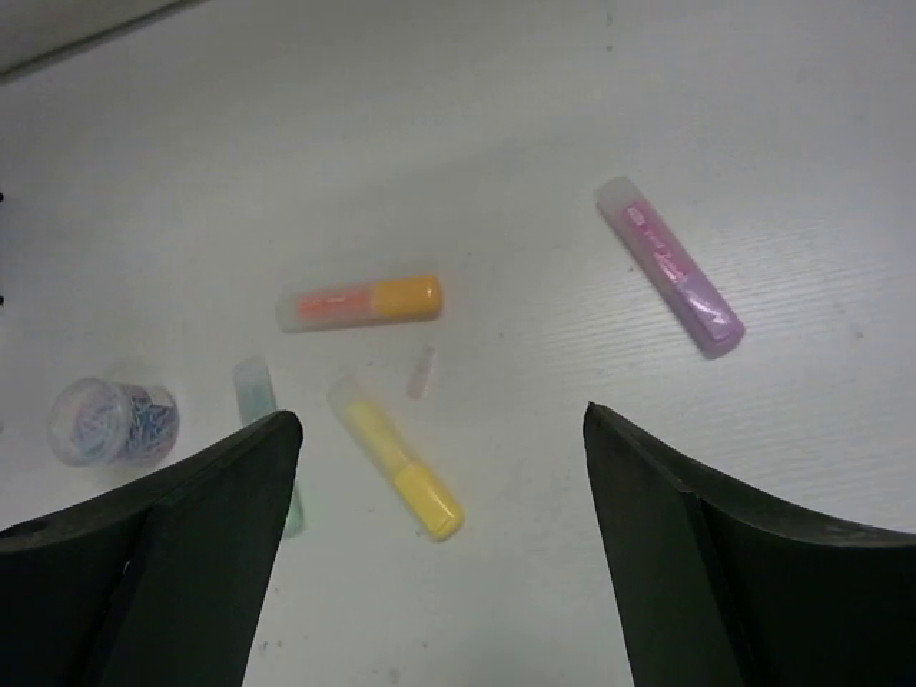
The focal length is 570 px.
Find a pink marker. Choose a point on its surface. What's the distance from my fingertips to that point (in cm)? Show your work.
Where the fingertips would meet: pixel (440, 420), depth ≈ 14.9 cm
Pink marker: pixel (670, 265), depth ≈ 31.8 cm
Forward = object depth − fingertip depth = 31.8 − 14.9 = 16.9 cm
Right of the fingertips ≈ 12.3 cm
Down from the fingertips ≈ -6.5 cm
Straight-line distance = √(forward² + right² + down²) = √(16.9² + 12.3² + (-6.5)²) = 21.9 cm
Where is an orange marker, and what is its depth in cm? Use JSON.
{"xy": [365, 304], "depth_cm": 36.5}
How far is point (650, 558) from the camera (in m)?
0.10
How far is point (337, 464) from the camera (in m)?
0.36
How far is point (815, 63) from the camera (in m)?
0.33
